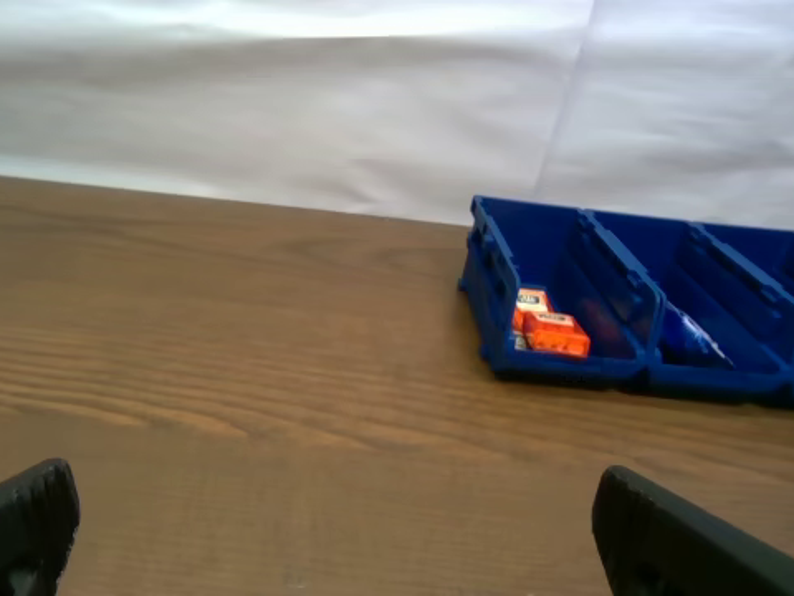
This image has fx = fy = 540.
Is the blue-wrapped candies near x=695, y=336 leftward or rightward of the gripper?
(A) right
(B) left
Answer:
A
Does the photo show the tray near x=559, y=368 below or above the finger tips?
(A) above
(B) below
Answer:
A
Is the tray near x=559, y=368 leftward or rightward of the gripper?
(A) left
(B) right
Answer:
B
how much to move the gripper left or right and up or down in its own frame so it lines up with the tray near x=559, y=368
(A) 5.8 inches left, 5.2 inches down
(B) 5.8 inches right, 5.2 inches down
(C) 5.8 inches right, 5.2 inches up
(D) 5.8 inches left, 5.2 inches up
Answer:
B
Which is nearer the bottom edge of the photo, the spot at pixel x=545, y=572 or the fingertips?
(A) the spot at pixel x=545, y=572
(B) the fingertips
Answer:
A
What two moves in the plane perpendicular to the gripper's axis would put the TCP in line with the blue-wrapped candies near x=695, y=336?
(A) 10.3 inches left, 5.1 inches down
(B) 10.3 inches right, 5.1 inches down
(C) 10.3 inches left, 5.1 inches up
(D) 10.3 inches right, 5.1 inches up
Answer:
B
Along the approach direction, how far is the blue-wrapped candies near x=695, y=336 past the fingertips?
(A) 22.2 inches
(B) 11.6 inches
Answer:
B
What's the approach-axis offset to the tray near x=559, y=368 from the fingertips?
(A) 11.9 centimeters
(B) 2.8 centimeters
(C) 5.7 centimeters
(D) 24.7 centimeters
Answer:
D
